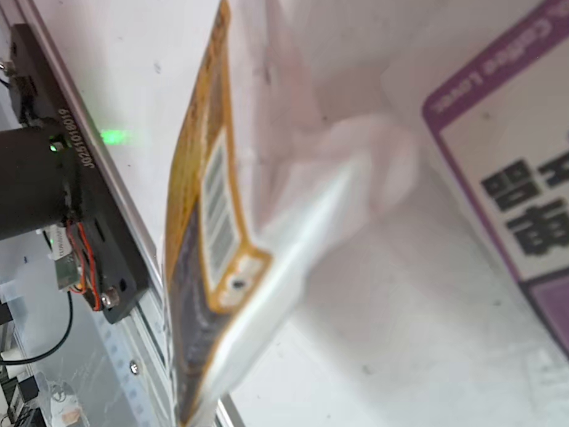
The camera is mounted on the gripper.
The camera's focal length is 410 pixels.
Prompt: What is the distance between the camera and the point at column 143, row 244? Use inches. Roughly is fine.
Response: 9 in

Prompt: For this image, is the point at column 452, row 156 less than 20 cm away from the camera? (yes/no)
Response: yes

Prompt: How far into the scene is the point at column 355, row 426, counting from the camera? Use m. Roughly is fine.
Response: 0.15 m

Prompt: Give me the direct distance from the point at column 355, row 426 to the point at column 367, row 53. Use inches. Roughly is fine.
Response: 4 in

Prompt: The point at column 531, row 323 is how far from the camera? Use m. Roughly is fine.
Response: 0.11 m

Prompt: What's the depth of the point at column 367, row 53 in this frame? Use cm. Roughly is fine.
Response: 11 cm

